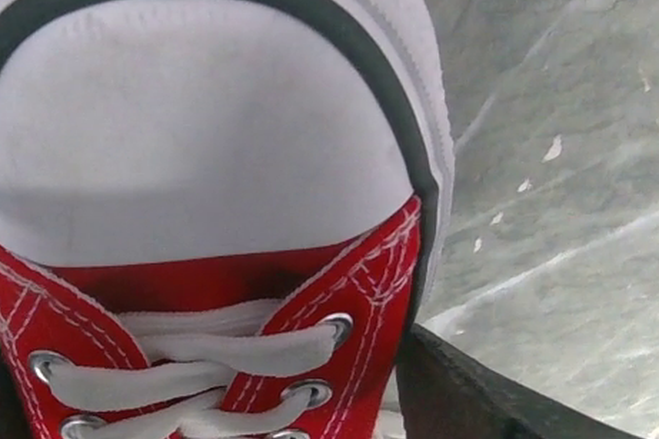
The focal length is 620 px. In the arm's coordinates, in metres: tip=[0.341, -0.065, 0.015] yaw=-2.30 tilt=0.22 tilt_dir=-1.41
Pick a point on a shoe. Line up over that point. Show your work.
Shoe: pixel (192, 132)
Spot straight below the gripper: (226, 326)
Gap right in the image ≈ -0.006 m
Gap up in the image ≈ 0.071 m
Image right, in the arm's axes = (cos(yaw), sin(yaw)) = (cos(-2.30), sin(-2.30)) = (-0.666, -0.746)
Image up, in the arm's axes = (-sin(yaw), cos(yaw)) = (0.746, -0.666)
Move = gap right · image right + gap up · image up = -0.006 · (-0.666, -0.746) + 0.071 · (0.746, -0.666) = (0.057, -0.043) m
Target = tip + move = (0.341, -0.065) + (0.057, -0.043) = (0.398, -0.108) m
Length of the move = √(0.057² + (-0.043)²) = 0.071 m
Lined up before the move (within 0.02 m)? 0.071 ≥ 0.02, so no
